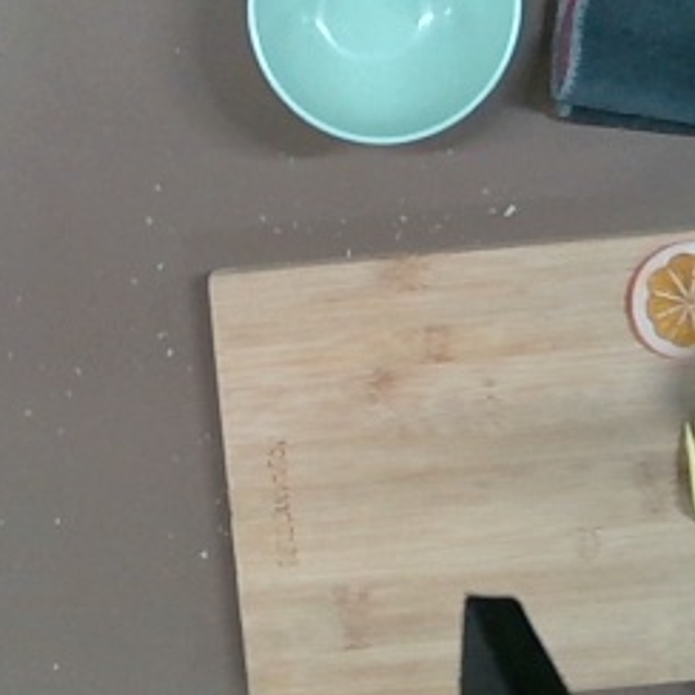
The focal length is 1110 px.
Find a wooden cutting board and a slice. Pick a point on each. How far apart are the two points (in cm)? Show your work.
Wooden cutting board: pixel (451, 428), depth ≈ 55.0 cm
Slice: pixel (690, 286), depth ≈ 53.3 cm
Offset in the image plane ≈ 13.4 cm
Depth offset = 55.0 − 53.3 = 1.7 cm
Total distance = √(offset in the image plane² + depth offset²) = √(13.4² + 1.7²) = 13.5 cm
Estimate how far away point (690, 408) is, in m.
0.545
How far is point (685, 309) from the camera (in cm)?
53.5
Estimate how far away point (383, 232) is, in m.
0.550
